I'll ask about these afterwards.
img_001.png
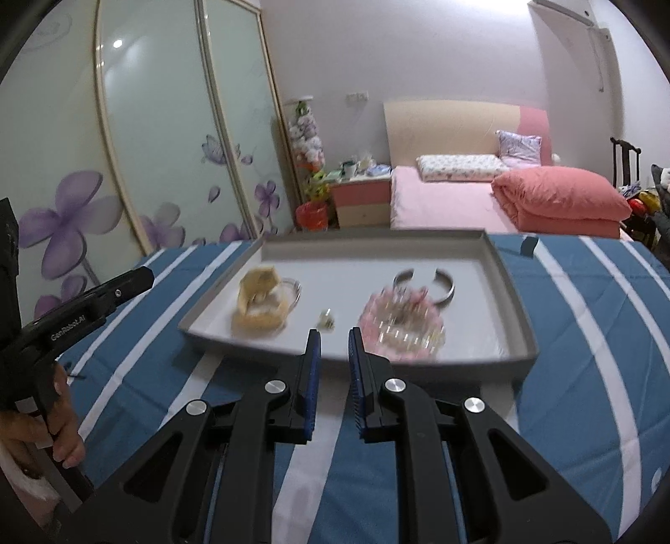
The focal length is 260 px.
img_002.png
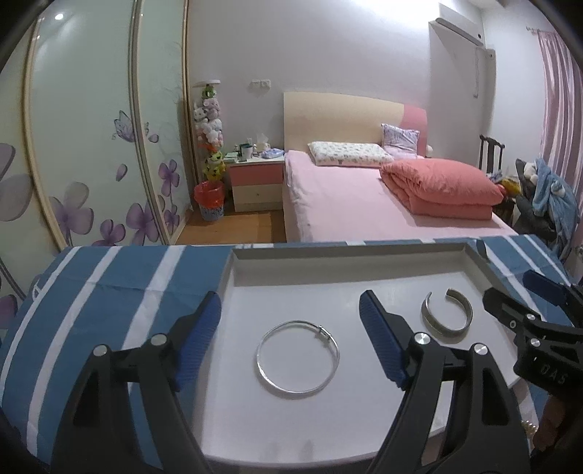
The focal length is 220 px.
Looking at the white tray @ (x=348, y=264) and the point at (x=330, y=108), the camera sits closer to the white tray @ (x=348, y=264).
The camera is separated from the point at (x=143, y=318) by 19.3 centimetres.
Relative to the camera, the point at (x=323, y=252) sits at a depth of 24.9 centimetres.
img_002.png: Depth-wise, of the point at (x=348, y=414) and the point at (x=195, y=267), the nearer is the point at (x=348, y=414).
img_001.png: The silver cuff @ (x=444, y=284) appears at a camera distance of 26.5 centimetres.
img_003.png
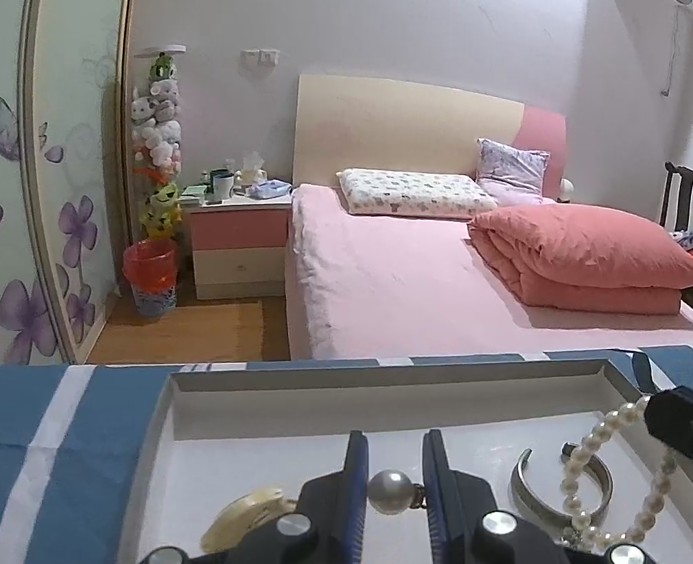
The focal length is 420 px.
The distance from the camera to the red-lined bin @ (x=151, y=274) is 167.6 centimetres.
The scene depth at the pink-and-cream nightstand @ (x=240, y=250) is 183.3 centimetres.
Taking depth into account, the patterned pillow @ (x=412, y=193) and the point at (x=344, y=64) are 77.4 centimetres apart.
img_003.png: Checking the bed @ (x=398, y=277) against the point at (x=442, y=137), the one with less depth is the bed @ (x=398, y=277).
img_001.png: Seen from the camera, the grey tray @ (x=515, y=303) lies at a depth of 18.8 centimetres.
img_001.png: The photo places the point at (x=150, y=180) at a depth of 86.6 centimetres.
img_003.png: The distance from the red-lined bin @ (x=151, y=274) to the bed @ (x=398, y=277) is 109.4 centimetres.
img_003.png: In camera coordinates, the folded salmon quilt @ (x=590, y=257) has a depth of 103.0 centimetres.
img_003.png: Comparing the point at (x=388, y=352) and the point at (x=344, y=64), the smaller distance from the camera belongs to the point at (x=388, y=352).
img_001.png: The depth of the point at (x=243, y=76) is 138.4 centimetres.
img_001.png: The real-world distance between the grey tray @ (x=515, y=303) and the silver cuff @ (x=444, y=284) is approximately 8.8 centimetres.
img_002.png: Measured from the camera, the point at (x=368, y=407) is 12.8 centimetres away.
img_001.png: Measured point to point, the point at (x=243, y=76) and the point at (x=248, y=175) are 79.4 centimetres apart.
